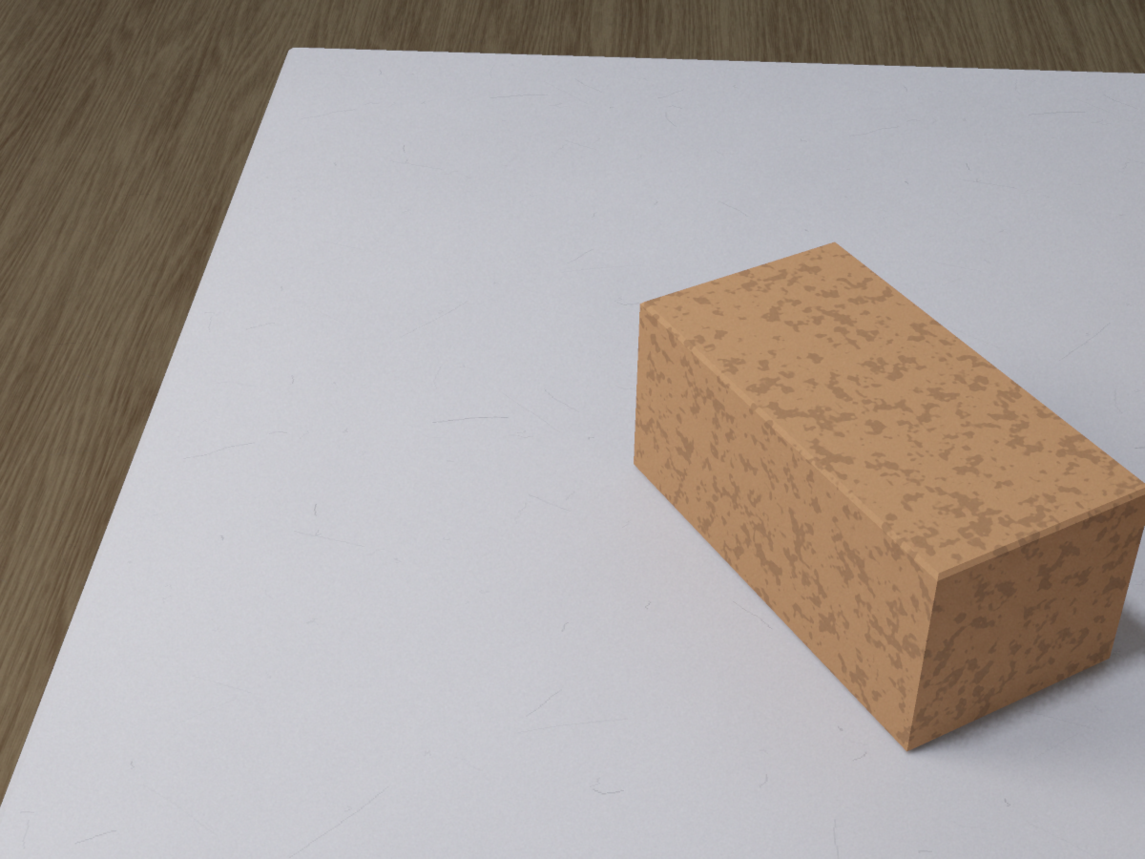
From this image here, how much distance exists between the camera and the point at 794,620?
1.154 ft

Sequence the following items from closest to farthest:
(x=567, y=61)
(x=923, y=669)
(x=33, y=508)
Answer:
(x=923, y=669), (x=567, y=61), (x=33, y=508)

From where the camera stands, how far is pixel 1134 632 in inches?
14.00

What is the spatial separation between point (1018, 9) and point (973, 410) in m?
2.308

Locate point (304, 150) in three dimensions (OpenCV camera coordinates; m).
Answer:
(-0.074, -0.077, 0.504)

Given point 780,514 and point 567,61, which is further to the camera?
point 567,61

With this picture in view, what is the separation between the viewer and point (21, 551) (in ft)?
5.254

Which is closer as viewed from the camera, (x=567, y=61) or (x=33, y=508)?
(x=567, y=61)

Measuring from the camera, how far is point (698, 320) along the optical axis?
363mm

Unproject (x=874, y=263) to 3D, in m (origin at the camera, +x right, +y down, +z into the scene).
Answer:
(0.076, -0.042, 0.461)

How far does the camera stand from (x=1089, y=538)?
0.321 m

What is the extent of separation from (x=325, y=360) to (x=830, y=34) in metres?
2.117

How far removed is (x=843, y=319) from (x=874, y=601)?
0.066m

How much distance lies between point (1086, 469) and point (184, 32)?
7.371 feet

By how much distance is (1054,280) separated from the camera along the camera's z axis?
1.495ft

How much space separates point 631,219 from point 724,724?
7.04 inches

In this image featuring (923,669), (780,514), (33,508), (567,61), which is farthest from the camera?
(33,508)

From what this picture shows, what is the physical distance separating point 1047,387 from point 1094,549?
0.333 ft

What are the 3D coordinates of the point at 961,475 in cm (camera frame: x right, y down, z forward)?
(6.9, 0.8, 32.5)

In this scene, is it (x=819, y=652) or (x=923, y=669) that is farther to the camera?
(x=819, y=652)

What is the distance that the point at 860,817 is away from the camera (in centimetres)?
31.8

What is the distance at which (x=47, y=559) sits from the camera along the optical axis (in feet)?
5.226

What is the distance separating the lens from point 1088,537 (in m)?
0.321
